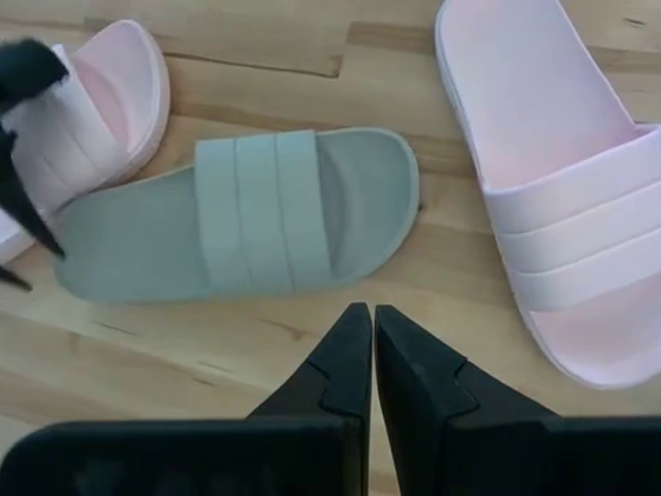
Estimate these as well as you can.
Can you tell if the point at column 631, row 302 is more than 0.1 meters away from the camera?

Yep.

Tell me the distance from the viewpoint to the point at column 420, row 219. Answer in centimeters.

29.5 centimeters.

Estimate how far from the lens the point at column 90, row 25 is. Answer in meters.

0.360 meters.

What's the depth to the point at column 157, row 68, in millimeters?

331 millimeters.

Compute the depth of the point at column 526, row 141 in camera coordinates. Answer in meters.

0.260 meters.

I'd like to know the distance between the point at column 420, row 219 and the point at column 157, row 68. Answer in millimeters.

222 millimeters.

